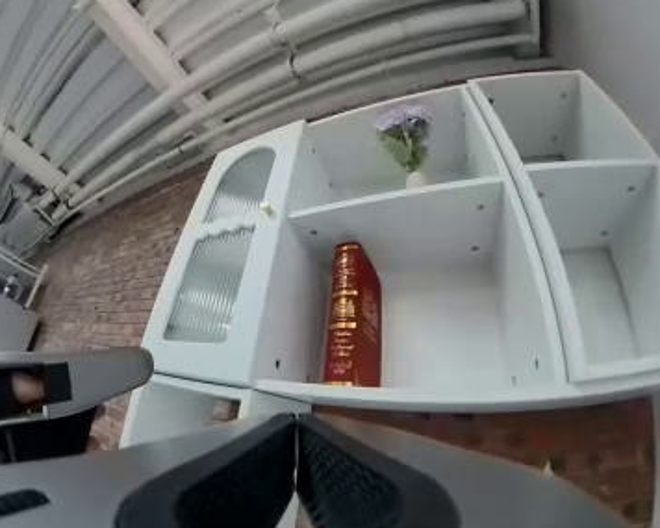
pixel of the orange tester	No orange tester visible.
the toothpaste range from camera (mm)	Not in the image.
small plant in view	True.
